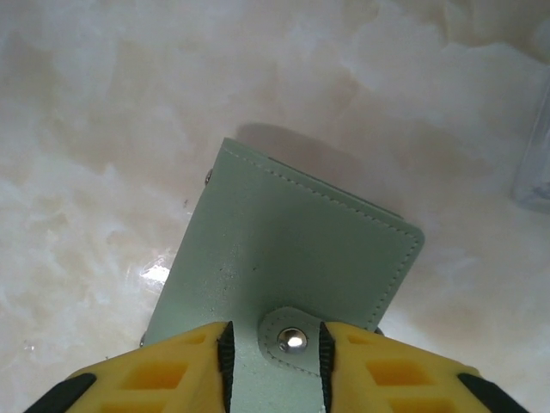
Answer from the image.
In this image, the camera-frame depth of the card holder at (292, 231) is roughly 11 centimetres.
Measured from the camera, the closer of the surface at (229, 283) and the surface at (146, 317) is the surface at (229, 283).
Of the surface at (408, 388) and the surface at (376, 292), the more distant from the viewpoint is the surface at (376, 292).
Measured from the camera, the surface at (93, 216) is 14 centimetres away.
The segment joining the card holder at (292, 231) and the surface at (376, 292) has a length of 3 centimetres.
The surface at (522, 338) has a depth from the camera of 13 centimetres.
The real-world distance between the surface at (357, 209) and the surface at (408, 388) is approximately 6 centimetres.
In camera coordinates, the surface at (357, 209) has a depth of 11 centimetres.
